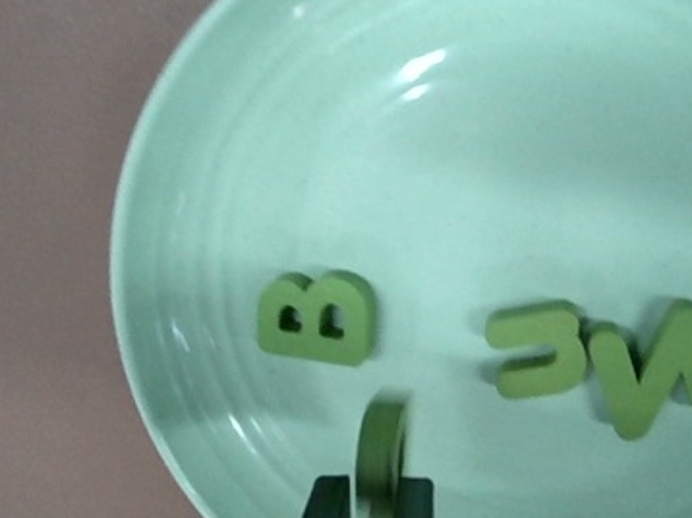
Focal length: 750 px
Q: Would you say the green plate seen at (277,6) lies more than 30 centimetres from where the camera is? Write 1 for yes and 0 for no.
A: 0
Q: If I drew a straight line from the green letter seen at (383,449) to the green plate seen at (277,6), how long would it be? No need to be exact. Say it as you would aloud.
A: Ten centimetres
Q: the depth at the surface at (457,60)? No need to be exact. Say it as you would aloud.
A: Eighteen centimetres
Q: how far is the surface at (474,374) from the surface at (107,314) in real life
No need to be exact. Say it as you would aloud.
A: Eleven centimetres
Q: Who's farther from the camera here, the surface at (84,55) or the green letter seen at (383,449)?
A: The surface at (84,55)
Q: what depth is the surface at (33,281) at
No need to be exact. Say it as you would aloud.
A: Twenty-three centimetres
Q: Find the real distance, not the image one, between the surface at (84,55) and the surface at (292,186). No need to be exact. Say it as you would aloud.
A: Seven centimetres
